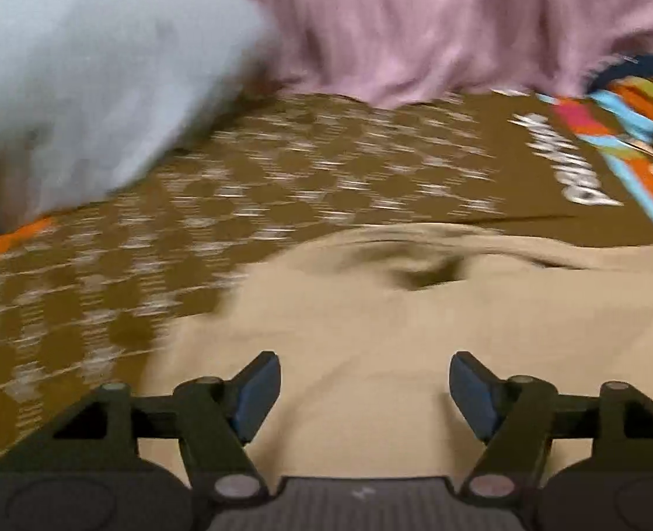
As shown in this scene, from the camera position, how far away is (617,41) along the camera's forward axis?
1.016 meters

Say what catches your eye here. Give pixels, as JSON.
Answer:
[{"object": "shirt", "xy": [478, 330]}]

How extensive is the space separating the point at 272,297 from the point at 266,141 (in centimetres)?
45.0

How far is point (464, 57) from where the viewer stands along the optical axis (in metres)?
0.998

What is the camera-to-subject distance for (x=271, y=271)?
14.90 inches

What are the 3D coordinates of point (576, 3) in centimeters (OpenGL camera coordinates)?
(75.7, 81.8, -99.6)

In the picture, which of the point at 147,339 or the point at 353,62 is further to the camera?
the point at 353,62

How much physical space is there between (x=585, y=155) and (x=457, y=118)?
0.274 m

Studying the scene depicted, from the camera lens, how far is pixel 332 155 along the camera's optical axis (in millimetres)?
652

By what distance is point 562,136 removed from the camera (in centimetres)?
69.9

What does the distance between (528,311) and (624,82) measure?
40.63 inches

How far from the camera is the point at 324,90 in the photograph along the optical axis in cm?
100.3

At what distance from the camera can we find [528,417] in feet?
0.258

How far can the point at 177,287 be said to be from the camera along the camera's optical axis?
395 millimetres

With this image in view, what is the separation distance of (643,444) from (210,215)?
51.5cm

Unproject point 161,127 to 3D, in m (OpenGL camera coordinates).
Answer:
(-0.284, 0.232, -0.674)

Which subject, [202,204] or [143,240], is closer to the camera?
[143,240]

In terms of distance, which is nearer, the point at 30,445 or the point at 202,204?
the point at 30,445
